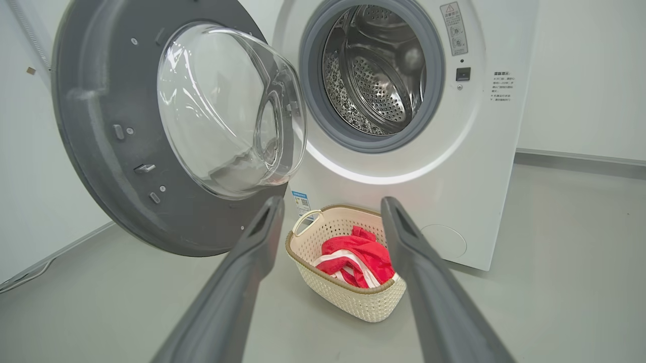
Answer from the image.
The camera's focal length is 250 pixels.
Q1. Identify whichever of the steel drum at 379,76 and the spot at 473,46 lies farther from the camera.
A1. The steel drum at 379,76

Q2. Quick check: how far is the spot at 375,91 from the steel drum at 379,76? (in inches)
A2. About 2 in

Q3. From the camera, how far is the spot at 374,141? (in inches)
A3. About 21 in

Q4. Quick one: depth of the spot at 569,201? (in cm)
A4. About 68 cm

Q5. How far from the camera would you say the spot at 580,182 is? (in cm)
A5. About 74 cm

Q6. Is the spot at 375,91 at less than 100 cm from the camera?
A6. Yes

